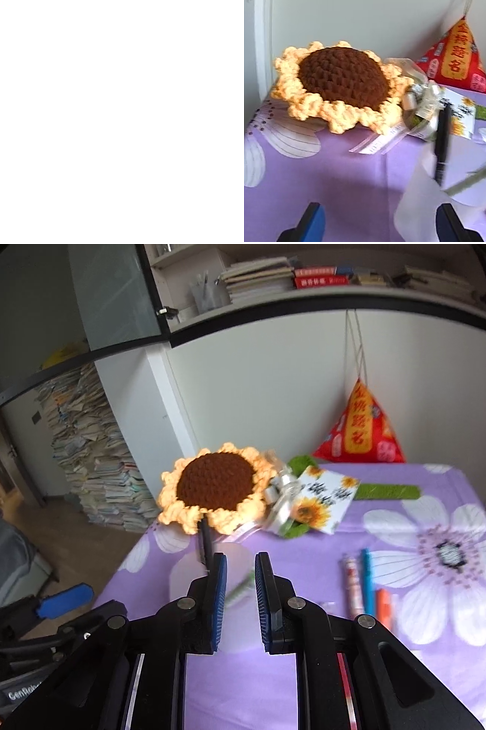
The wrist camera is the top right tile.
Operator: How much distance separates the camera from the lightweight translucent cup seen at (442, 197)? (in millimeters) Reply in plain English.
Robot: The distance between the lens and the lightweight translucent cup seen at (442, 197) is 154 millimeters.
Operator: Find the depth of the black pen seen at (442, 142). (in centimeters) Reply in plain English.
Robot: From the viewpoint of this photo, the black pen seen at (442, 142) is 16.0 centimeters away.
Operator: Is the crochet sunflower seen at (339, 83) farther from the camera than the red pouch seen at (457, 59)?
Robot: No.
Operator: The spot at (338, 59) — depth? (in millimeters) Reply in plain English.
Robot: The estimated depth of the spot at (338, 59) from the camera is 317 millimeters.
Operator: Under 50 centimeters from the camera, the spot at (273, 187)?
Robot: Yes.
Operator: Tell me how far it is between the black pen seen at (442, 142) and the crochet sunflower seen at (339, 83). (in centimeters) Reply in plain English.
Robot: A string stretched from the black pen seen at (442, 142) to the crochet sunflower seen at (339, 83) would measure 17.7 centimeters.
